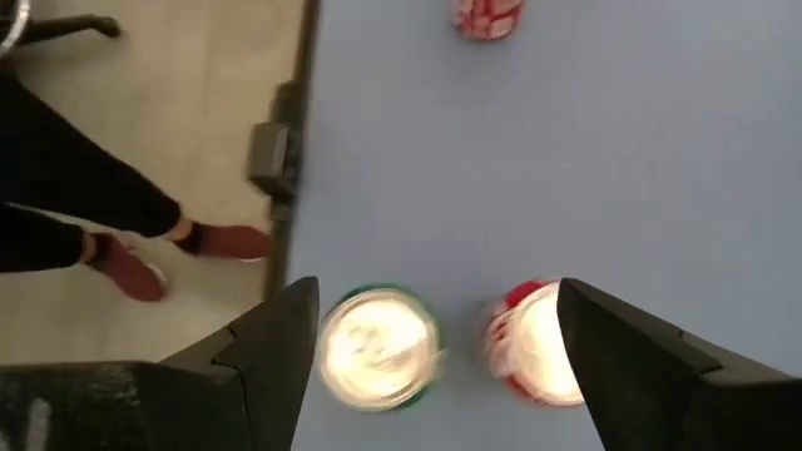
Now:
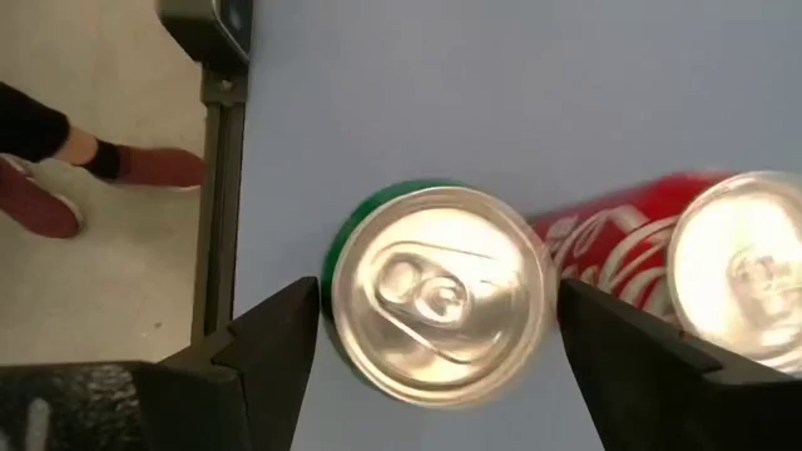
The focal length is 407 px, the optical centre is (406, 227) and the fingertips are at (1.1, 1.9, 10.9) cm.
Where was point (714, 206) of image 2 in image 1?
[542, 301]
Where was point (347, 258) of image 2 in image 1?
[327, 328]
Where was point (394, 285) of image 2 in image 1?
[353, 342]
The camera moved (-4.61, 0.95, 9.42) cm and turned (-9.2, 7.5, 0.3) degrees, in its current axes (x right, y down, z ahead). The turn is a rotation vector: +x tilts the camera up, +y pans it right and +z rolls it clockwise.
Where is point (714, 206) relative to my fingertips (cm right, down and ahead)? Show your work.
Same point in image 1: (542, 301)
Lens distortion: small
Without the rotation = (542, 301) rotated by (9.2, -7.5, -0.3) degrees = (483, 233)
Disparity in x = 483 - 714 = -231 px
Pixels from centre = 483 - 406 = 77 px
Depth = (focal length * move right - pixels from centre * move ahead) / disparity = (407 * (-4.61) - 77 * 9.42) / (-231) = (-1876.27 - 725.34) / (-231) = -2601.61 / (-231) = 11.3 cm
Right of the camera = (x - centre x) * depth / focal length = (714 - 406) * 11.3 / 407 = 8.6 cm
Down from the camera = (y - centre y) * depth / focal length = (206 - 227) * 11.3 / 407 = -0.6 cm
Offset = (right, down, depth) - fingertips = (8.6, -0.6, 11.3) - (1.1, 1.9, 10.9) = (7.5, -2.5, 0.4) cm
If I closed now, would that point be between the fingertips? no
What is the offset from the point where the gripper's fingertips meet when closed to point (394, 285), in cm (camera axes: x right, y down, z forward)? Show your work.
Same point in image 1: (353, 342)
Lens distortion: small
Without the rotation = (353, 342) rotated by (9.2, -7.5, -0.3) degrees = (301, 276)
Disparity in x = 301 - 394 = -93 px
Pixels from centre = 301 - 406 = -105 px
Depth = (focal length * move right - pixels from centre * move ahead) / disparity = (407 * (-4.61) - (-105) * 9.42) / (-93) = (-1876.27 - (-989.1)) / (-93) = -887.17 / (-93) = 9.5 cm
Right of the camera = (x - centre x) * depth / focal length = (394 - 406) * 9.5 / 407 = -0.3 cm
Down from the camera = (y - centre y) * depth / focal length = (285 - 227) * 9.5 / 407 = 1.4 cm
Offset = (right, down, depth) - fingertips = (-0.3, 1.4, 9.5) - (1.1, 1.9, 10.9) = (-1.4, -0.5, -1.4) cm
If I closed now, would that point be between the fingertips? yes
